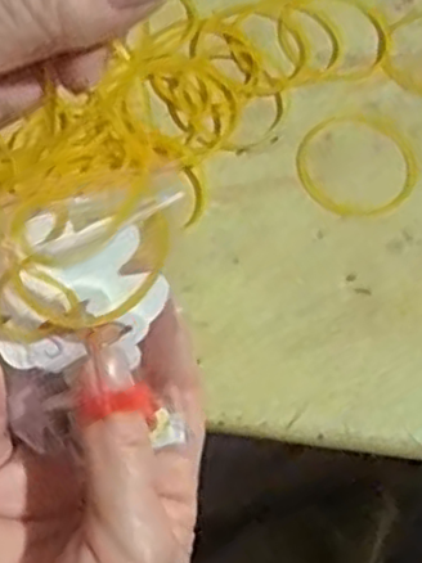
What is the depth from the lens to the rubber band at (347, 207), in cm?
34.9
